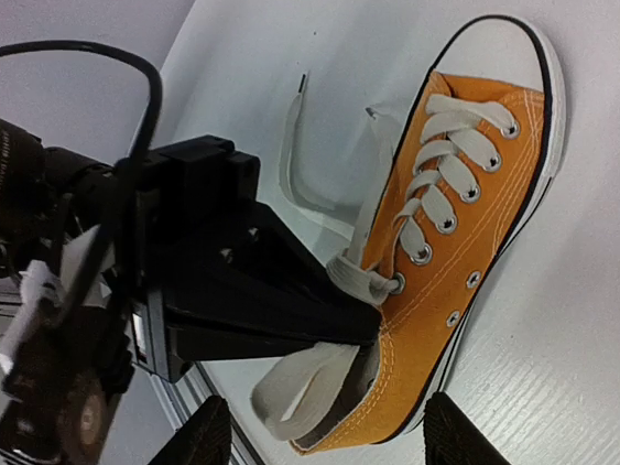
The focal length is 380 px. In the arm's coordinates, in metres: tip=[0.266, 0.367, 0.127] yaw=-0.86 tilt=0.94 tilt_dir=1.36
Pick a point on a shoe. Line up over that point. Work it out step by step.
Shoe: at (469, 172)
Going straight down, the gripper lands at: (477, 353)
Gap right in the image ≈ 0.020 m (measured in the arm's xy plane; from this camera angle, the point appears left of the landing spot)
Gap up in the image ≈ 0.082 m
Image right, in the arm's axes = (cos(yaw), sin(yaw)) = (cos(-0.86), sin(-0.86)) = (0.652, -0.758)
Image up, in the arm's axes = (-sin(yaw), cos(yaw)) = (0.758, 0.652)
Move = gap right · image right + gap up · image up = 0.020 · (0.652, -0.758) + 0.082 · (0.758, 0.652) = (0.075, 0.038) m
Goal = tip + move = (0.266, 0.367) + (0.075, 0.038) = (0.341, 0.405) m
Length of the move = √(0.075² + 0.038²) = 0.084 m
Already lined up (within 0.02 m)? 0.084 ≥ 0.02, so no
